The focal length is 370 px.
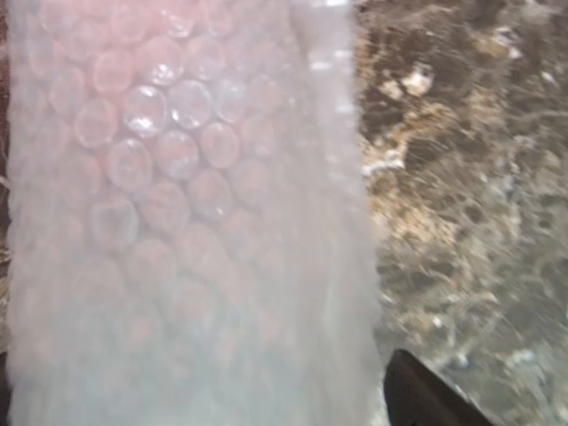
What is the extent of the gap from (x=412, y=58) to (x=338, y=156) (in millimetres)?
61

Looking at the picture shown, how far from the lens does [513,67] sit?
0.212 meters

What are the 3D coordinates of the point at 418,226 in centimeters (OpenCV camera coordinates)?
(6.0, 0.4, 19.5)

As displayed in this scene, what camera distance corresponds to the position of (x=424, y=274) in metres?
0.197

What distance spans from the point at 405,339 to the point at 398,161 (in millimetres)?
76

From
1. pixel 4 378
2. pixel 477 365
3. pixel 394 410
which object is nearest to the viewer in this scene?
pixel 4 378

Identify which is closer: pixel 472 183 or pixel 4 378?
pixel 4 378

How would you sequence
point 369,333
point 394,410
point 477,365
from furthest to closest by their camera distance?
1. point 477,365
2. point 369,333
3. point 394,410

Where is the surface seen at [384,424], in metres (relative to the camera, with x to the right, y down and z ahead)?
(0.041, 0.085, 0.191)

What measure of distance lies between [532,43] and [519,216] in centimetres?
8.4

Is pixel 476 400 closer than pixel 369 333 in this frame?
No

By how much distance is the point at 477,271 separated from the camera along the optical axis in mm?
207

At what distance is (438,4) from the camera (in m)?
0.196

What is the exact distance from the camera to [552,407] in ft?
0.730

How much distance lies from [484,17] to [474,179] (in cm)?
7.8

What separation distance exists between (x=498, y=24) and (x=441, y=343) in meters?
0.151

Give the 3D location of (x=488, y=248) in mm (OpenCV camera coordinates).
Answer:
(94, 14, 208)

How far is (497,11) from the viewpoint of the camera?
0.208 m

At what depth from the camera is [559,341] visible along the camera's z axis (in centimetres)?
22.3

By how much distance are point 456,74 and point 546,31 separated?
59 mm

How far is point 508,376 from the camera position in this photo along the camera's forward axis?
214mm

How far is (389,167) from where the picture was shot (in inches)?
7.45
